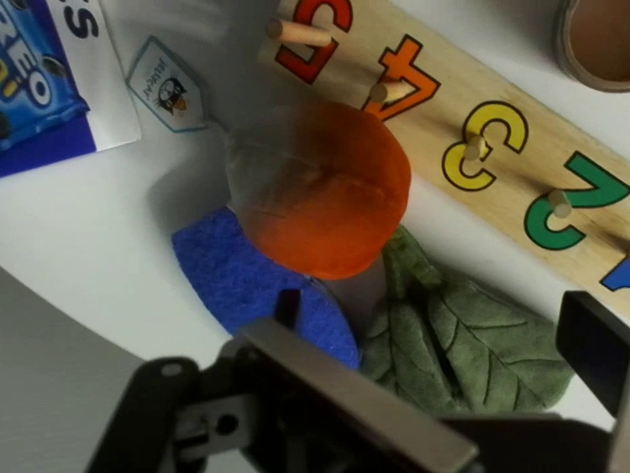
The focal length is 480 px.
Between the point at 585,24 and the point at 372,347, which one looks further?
the point at 372,347

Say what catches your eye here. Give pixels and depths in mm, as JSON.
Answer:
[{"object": "blue felt", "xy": [247, 280], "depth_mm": 267}, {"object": "pegs", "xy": [561, 205], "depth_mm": 186}, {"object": "tag", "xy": [168, 89], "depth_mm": 261}, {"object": "number board", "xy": [502, 154], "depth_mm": 208}, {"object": "leaf", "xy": [489, 341], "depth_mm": 225}, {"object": "peach toy", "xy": [325, 194], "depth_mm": 182}]

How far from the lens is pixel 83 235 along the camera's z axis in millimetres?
328

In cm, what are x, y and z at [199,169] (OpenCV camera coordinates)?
(-6.5, -3.8, 27.7)

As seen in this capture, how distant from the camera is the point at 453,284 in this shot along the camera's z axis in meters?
0.228

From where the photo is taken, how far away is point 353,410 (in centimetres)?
8.5

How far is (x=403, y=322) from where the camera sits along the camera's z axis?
0.794 ft

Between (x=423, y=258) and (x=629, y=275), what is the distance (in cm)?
9.1

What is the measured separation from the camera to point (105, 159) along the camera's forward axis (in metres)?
0.296

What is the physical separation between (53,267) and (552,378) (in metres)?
0.324

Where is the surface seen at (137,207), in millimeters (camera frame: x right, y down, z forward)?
(-109, -18, 303)

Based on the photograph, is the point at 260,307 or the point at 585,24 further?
the point at 260,307

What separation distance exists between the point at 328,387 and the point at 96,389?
2.143 ft

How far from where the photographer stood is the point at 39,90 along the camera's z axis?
8.76 inches

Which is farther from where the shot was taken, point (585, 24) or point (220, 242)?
point (220, 242)

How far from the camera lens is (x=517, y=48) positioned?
0.652 ft

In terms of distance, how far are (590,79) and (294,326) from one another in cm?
13.9

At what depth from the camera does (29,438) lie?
589mm
